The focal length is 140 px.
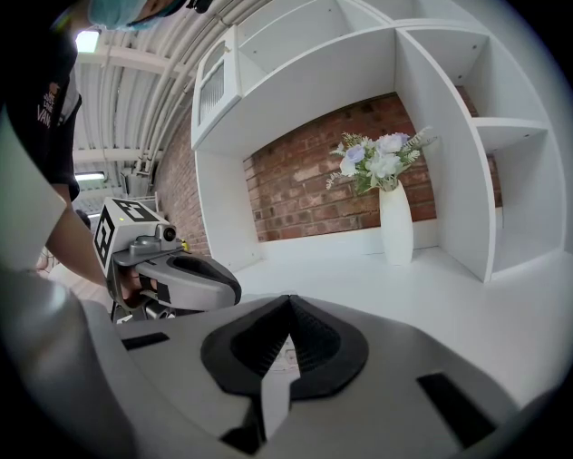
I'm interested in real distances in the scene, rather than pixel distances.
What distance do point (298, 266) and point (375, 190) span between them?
379 millimetres

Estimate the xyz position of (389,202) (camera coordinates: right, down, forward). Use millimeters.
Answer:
(232, -61, 262)

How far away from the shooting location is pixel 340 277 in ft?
1.003

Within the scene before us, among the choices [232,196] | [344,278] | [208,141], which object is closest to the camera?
[344,278]

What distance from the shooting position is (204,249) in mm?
1195

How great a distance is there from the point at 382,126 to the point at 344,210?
0.347m

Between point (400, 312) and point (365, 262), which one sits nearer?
point (400, 312)

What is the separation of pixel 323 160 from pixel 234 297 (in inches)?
21.48

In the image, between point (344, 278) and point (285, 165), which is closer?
point (344, 278)

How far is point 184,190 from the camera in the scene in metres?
1.286

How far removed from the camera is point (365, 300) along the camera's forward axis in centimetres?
19.7

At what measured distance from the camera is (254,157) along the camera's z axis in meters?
0.683

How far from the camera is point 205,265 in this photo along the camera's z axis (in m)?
0.158

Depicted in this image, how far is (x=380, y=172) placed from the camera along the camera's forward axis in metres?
0.221

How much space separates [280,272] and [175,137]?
2.315 metres

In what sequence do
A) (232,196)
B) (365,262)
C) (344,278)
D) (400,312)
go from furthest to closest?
(232,196)
(365,262)
(344,278)
(400,312)

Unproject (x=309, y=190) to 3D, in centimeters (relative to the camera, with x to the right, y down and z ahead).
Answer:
(9.6, -16.1, 55.4)

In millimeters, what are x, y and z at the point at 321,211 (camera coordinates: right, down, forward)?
(141, -72, 541)

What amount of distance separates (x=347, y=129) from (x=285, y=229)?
1.658 ft

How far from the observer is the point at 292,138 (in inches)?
21.60

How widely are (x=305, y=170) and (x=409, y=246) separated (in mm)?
458

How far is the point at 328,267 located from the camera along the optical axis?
0.383 metres

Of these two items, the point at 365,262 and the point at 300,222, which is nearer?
the point at 365,262
